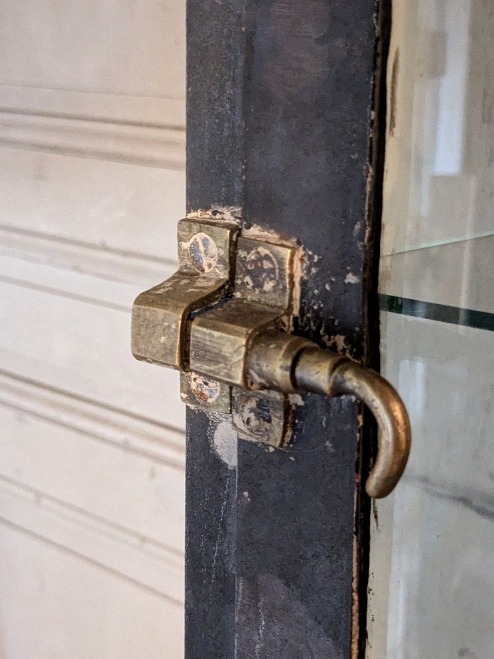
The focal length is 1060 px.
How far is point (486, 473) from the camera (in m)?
0.283
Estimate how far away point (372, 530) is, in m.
0.256
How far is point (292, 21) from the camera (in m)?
0.236
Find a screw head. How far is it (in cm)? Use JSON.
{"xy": [203, 252], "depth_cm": 26.1}
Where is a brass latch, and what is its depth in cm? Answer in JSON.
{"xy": [254, 342], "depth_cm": 24.0}
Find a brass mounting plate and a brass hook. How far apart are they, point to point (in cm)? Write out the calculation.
Brass mounting plate: at (237, 333), depth ≈ 24.2 cm
Brass hook: at (336, 381), depth ≈ 23.2 cm
Difference in the image plane ≈ 2.4 cm
Depth difference = 24.2 - 23.2 = 1.0 cm
Straight-line distance = √(difference in the image plane² + depth difference²) = √(2.4² + 1.0²) = 2.6 cm
